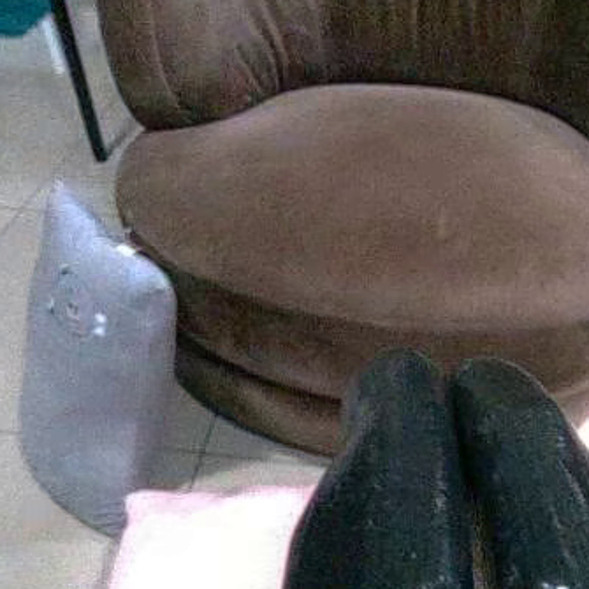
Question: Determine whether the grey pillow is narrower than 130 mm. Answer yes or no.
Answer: no

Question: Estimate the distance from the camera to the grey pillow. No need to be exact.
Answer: around 782 mm

